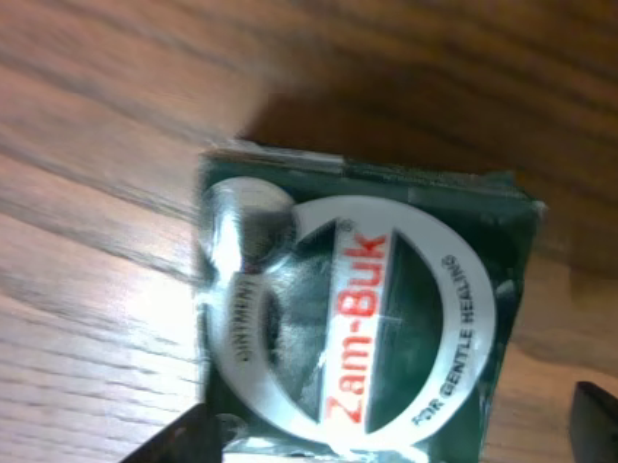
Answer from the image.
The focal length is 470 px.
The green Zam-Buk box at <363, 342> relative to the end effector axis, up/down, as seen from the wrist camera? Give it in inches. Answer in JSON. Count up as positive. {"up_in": 0.9}
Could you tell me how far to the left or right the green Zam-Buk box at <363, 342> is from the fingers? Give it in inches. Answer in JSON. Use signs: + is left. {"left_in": 0.1}
